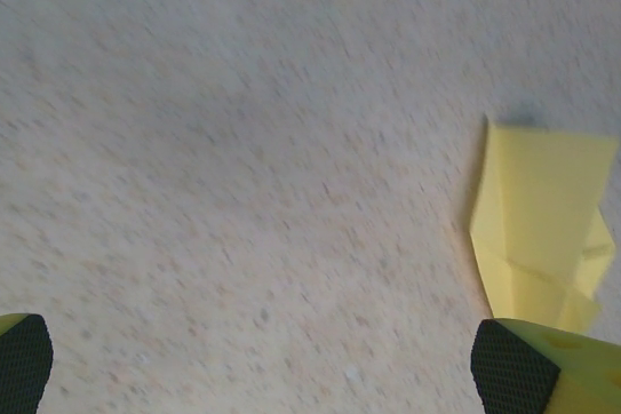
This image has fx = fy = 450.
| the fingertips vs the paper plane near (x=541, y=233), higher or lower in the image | lower |
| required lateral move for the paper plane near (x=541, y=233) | right |
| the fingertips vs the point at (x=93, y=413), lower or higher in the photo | higher |
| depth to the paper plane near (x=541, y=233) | 29.8 centimetres |
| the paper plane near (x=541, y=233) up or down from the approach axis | down |
